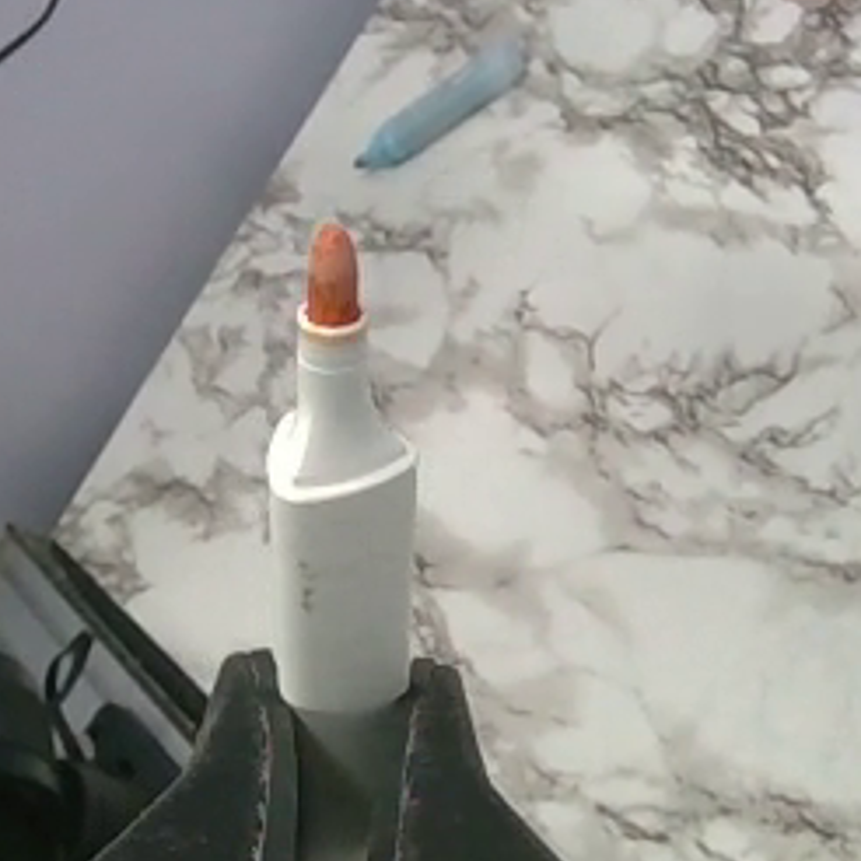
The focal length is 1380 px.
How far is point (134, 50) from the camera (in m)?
0.738
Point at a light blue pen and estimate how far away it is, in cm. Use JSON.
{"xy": [495, 71], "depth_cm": 65.1}
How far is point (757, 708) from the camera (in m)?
0.423
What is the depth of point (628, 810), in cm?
43.8
